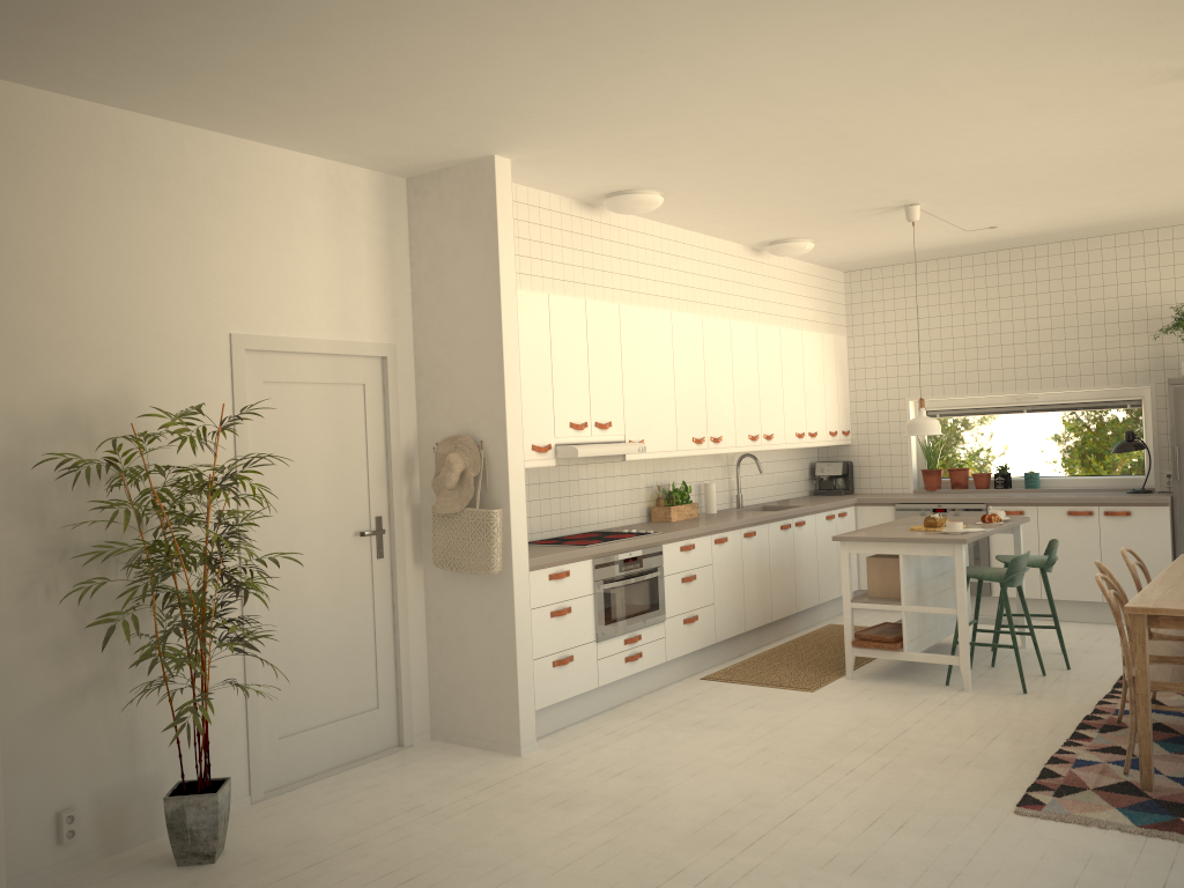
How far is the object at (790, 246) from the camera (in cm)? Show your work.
Opposite edges: (765, 248), (813, 247)
True size ≈ 36.0 cm
Apparent size = √((813 - 765)² + (248 - 247)²) = 48 px
Focal length ≈ 1030 px
Distance from the camera = focal length · true size / apparent size = 1030 · 36.0 / 48 = 772.5 cm
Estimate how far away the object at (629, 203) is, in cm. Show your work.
Opposite edges: (601, 202), (663, 202)
True size ≈ 35.5 cm
Apparent size = 663 - 601 = 62 px
Distance from the camera = focal length · true size / apparent size = 1030 · 35.5 / 62 = 589.8 cm
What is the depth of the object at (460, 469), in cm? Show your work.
Opposite edges: (459, 435), (452, 513)
True size ≈ 39.1 cm
Apparent size = √((459 - 452)² + (513 - 435)²) = 78 px
Distance from the camera = focal length · true size / apparent size = 1030 · 39.1 / 78 = 516.3 cm
